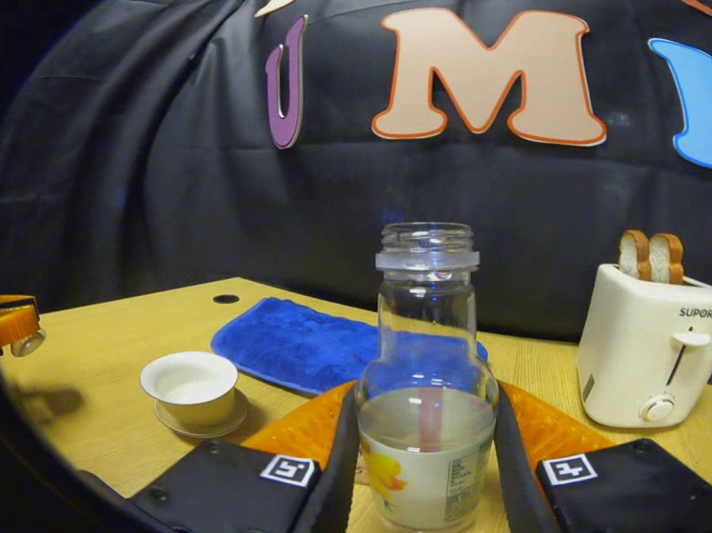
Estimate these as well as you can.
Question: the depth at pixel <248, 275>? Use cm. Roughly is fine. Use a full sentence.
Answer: From where the picture was taken, pixel <248, 275> is about 78 centimetres away.

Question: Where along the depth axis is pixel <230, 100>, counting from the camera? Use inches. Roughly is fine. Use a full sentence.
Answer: The distance between the lens and pixel <230, 100> is 27 inches.

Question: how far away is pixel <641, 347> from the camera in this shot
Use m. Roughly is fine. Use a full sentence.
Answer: Looking through the camera, pixel <641, 347> is about 0.16 metres away.

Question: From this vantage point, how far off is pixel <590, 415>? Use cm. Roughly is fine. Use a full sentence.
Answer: Measured from the camera, pixel <590, 415> is 20 centimetres away.

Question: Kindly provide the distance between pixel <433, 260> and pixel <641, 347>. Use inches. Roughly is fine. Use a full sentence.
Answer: Pixel <433, 260> and pixel <641, 347> are 9 inches apart.

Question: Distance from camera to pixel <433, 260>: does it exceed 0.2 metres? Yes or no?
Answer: No.

